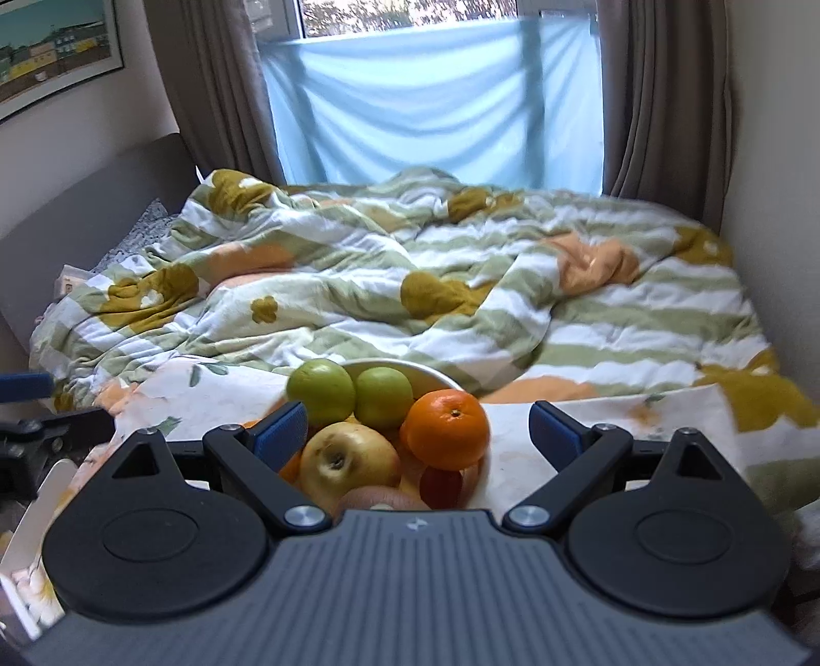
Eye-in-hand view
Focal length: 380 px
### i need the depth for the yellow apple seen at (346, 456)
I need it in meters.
About 0.231 meters from the camera.

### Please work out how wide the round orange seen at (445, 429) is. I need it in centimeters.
Close to 5.7 centimeters.

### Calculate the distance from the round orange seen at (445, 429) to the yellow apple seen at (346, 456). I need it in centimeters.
6.6 centimeters or so.

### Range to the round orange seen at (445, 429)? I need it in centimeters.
Roughly 23.4 centimeters.

